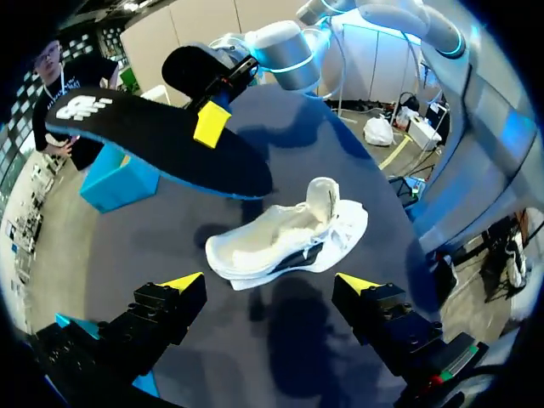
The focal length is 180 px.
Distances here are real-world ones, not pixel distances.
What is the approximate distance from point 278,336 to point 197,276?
0.809 ft

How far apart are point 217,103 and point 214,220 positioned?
0.290 metres

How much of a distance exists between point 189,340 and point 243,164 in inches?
13.14

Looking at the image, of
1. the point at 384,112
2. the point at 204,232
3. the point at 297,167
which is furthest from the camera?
the point at 384,112

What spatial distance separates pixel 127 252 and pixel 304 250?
457mm

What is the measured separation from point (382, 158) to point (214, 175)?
180.3cm

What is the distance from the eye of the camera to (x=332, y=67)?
1.501 meters

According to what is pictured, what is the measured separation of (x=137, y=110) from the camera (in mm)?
94

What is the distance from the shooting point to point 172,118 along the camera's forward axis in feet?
0.387

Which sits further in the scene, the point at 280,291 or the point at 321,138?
the point at 321,138

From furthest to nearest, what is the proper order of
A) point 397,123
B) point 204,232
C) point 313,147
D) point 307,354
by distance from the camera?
point 397,123
point 313,147
point 204,232
point 307,354

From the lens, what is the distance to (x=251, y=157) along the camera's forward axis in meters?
0.180

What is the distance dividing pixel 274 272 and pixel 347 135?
47.4 cm

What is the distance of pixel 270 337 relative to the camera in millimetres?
251

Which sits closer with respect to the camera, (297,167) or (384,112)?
(297,167)

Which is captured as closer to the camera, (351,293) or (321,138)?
(351,293)

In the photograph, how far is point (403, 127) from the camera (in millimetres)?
1671

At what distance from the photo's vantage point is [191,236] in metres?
0.373

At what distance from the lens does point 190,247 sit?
358mm

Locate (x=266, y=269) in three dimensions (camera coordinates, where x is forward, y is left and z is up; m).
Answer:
(0.246, 0.006, -0.088)

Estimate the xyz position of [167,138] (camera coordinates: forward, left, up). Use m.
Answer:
(0.108, 0.074, 0.050)

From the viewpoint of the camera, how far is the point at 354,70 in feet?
4.988

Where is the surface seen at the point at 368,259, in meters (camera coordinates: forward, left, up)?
(0.303, -0.191, -0.100)
